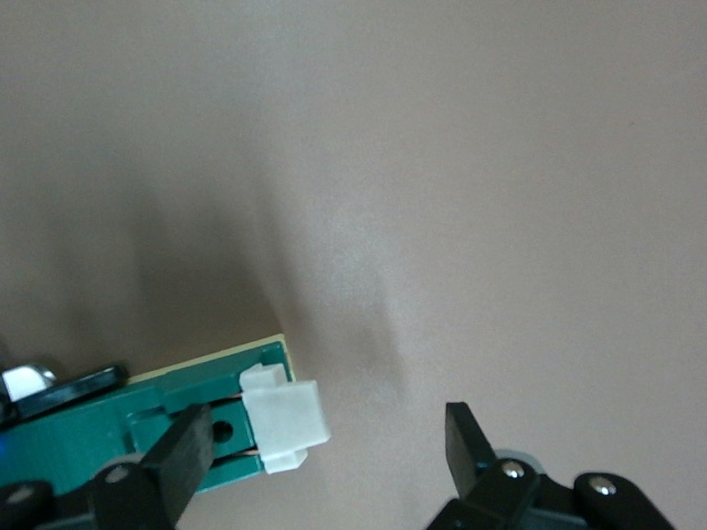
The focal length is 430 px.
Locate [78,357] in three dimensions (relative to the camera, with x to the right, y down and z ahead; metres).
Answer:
(-0.127, 0.041, 0.194)

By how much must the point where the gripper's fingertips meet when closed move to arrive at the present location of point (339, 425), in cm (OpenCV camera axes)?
(0.2, 2.1, 5.2)

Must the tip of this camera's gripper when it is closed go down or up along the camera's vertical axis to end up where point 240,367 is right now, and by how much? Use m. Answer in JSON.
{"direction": "up", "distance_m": 0.020}

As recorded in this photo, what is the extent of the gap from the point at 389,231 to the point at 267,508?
5.96 inches

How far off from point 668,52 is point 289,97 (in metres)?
0.221

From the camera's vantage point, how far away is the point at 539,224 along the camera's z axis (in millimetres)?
233

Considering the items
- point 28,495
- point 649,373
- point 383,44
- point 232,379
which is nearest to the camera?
point 28,495

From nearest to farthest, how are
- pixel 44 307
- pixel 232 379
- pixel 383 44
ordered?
pixel 232 379 < pixel 44 307 < pixel 383 44

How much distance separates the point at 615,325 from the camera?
0.242 metres

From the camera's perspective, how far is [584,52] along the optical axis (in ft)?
0.776

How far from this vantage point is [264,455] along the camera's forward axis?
0.156 meters

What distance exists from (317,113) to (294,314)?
10.0 cm

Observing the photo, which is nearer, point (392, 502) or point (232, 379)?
point (232, 379)

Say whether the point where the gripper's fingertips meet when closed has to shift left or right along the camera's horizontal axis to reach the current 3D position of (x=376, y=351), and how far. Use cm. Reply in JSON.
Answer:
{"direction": "right", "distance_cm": 2.1}

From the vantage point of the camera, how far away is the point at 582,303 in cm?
23.9

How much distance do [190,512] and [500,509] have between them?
171mm

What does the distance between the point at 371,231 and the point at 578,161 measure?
12.4 cm

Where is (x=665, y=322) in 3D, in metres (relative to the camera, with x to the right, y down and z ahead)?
(0.181, 0.033, 0.248)

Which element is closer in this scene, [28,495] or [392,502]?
[28,495]

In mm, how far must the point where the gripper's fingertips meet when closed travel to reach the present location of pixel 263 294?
73

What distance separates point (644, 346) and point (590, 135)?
0.126 m

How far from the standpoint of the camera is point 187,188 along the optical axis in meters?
0.201

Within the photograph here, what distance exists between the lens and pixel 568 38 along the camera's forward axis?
23.5 centimetres

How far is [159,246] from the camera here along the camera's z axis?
0.200 meters

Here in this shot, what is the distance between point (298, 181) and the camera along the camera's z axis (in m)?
0.211

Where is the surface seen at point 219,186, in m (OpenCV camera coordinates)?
(-0.066, -0.039, 0.204)

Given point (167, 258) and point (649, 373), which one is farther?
point (649, 373)
